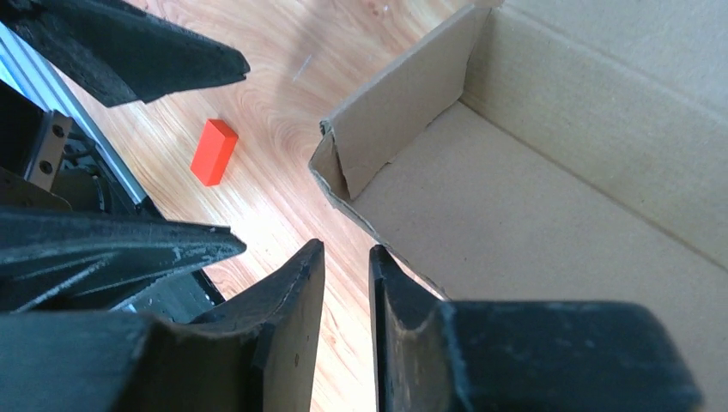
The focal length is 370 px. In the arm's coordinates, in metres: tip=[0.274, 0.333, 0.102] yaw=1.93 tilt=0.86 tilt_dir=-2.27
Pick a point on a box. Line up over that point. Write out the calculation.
Box: at (522, 156)
Spot straight below the gripper: (374, 235)
Gap right in the image ≈ 0.056 m
Gap up in the image ≈ 0.035 m
Image right, in the arm's axes = (cos(yaw), sin(yaw)) = (cos(1.93), sin(1.93)) = (-0.352, 0.936)
Image up, in the arm's axes = (-sin(yaw), cos(yaw)) = (-0.936, -0.352)
Move = gap right × image right + gap up × image up = 0.056 × (-0.352, 0.936) + 0.035 × (-0.936, -0.352) = (-0.052, 0.040) m
Target = tip + move = (0.274, 0.333) + (-0.052, 0.040) = (0.222, 0.373) m
Distance to move = √((-0.052)² + 0.040²) = 0.066 m
Lined up before the move (within 0.02 m)? 0.066 ≥ 0.02, so no
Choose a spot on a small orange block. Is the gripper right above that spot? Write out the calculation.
Small orange block: at (218, 139)
Spot straight below the gripper: (374, 235)
Gap right in the image ≈ -0.162 m
Gap up in the image ≈ 0.047 m
Image right, in the arm's axes = (cos(yaw), sin(yaw)) = (cos(1.93), sin(1.93)) = (-0.352, 0.936)
Image up, in the arm's axes = (-sin(yaw), cos(yaw)) = (-0.936, -0.352)
Move = gap right × image right + gap up × image up = -0.162 × (-0.352, 0.936) + 0.047 × (-0.936, -0.352) = (0.013, -0.168) m
Target = tip + move = (0.274, 0.333) + (0.013, -0.168) = (0.287, 0.165) m
Distance to move = √(0.013² + (-0.168)²) = 0.169 m
Lined up (within 0.02 m)? 0.169 ≥ 0.02, so no
